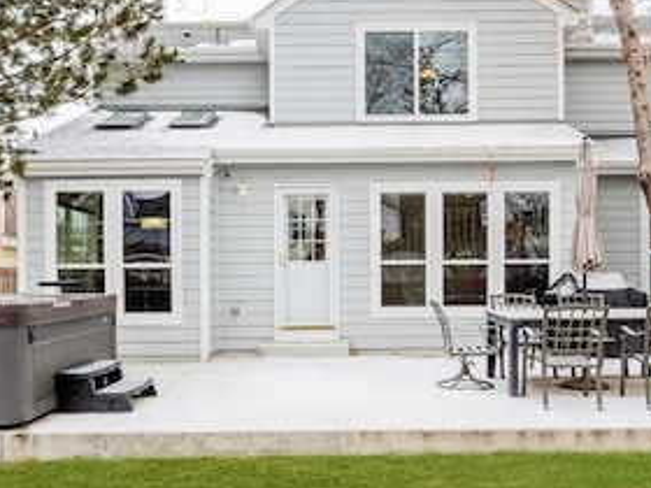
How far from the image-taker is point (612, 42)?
13316 mm

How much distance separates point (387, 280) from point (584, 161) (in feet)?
10.9

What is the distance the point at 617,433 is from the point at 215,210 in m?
6.68

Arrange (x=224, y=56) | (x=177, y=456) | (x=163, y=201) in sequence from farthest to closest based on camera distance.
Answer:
(x=224, y=56) → (x=163, y=201) → (x=177, y=456)

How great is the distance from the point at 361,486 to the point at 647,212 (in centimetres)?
837

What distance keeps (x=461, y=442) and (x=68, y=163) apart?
681 centimetres

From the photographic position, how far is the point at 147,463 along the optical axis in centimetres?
572

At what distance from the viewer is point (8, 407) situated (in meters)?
5.94

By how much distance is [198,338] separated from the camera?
1059cm

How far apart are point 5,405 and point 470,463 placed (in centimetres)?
336

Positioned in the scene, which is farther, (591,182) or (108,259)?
(108,259)

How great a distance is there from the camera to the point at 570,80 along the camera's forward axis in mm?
13253

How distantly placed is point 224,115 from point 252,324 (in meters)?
3.73

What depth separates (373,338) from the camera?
11.1 metres

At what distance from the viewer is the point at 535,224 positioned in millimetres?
10969

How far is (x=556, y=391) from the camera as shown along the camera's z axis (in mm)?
7620

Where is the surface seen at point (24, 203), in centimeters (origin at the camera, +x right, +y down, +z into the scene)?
(-389, -51, 1074)

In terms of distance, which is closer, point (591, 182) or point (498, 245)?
point (591, 182)

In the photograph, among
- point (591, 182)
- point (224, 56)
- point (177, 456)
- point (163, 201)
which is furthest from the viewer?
point (224, 56)

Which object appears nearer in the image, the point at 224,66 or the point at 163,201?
the point at 163,201

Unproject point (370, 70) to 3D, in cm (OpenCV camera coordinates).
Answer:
(69, -256, 1227)

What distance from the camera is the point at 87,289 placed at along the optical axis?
1084 cm

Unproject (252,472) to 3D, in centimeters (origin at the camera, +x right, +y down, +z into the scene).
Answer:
(-49, 154, 542)
